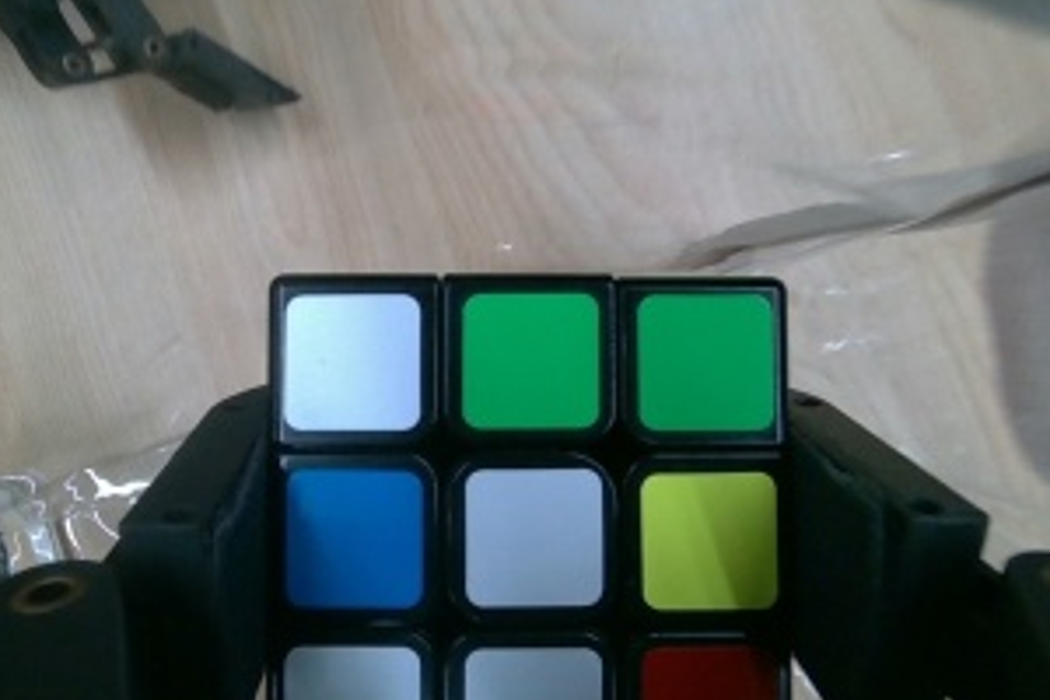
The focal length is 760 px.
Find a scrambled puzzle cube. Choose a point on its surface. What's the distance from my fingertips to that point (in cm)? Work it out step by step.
Where the fingertips would meet: pixel (507, 421), depth ~ 11.2 cm
Scrambled puzzle cube: pixel (530, 530), depth ~ 7.8 cm
Ahead = object depth - fingertip depth = 7.8 - 11.2 = -3.4 cm
Right of the fingertips ~ 0.0 cm
Down from the fingertips ~ 0.9 cm
Total distance = sqrt(ahead**2 + right**2 + down**2) = sqrt((-3.4)**2 + 0.0**2 + 0.9**2) = 3.5 cm
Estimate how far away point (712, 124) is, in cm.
26.8
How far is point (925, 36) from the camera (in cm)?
27.1
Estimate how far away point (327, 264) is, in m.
0.26
